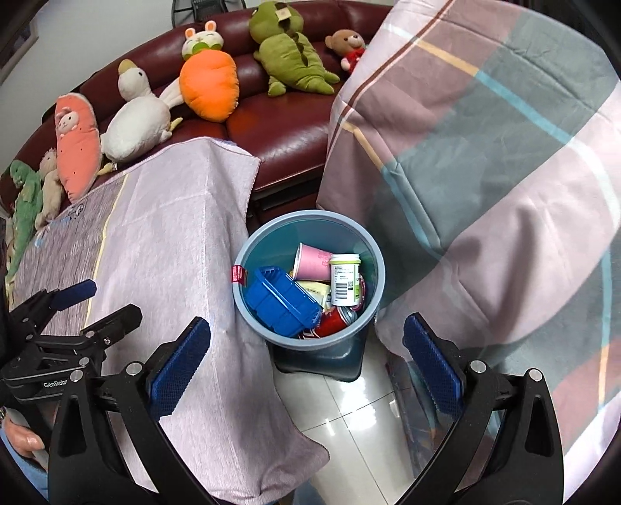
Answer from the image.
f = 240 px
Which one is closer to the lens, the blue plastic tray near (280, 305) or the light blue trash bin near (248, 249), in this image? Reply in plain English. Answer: Of the blue plastic tray near (280, 305) and the light blue trash bin near (248, 249), nearest the camera position is the blue plastic tray.
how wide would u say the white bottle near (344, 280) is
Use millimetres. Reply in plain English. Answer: The white bottle near (344, 280) is roughly 56 mm across.
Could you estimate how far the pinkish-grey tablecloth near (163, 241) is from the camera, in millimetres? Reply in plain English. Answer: In camera coordinates, the pinkish-grey tablecloth near (163, 241) has a depth of 338 mm.
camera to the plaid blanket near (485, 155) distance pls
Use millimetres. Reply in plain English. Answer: Along the camera's viewing axis, the plaid blanket near (485, 155) is 192 mm out.
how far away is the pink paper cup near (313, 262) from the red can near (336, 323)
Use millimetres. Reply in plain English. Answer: A straight line from the red can near (336, 323) to the pink paper cup near (313, 262) would be 117 mm long.
